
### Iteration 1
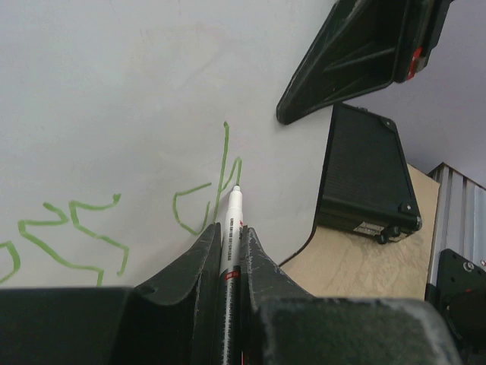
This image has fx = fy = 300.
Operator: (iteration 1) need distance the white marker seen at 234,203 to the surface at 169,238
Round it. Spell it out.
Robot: five centimetres

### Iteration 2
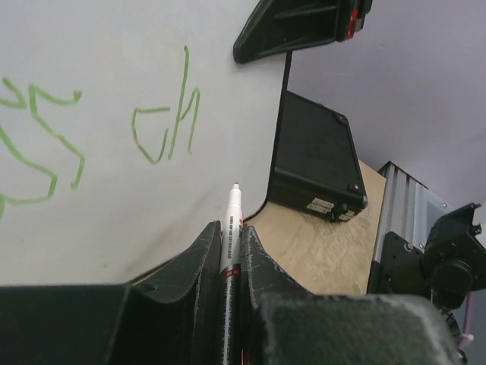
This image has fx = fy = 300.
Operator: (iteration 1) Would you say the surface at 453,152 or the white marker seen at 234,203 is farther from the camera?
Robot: the surface at 453,152
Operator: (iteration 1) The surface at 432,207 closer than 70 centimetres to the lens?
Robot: yes
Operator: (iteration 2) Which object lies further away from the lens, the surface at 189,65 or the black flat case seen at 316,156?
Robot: the black flat case seen at 316,156
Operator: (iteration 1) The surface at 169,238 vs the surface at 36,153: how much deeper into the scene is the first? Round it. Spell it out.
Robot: seven centimetres
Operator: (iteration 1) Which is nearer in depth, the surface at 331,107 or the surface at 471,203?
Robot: the surface at 331,107
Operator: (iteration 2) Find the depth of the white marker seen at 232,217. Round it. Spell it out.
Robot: fourteen centimetres
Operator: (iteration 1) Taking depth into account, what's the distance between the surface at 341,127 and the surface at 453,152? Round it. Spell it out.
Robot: twenty-six centimetres
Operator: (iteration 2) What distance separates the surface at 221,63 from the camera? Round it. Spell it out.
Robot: twenty centimetres
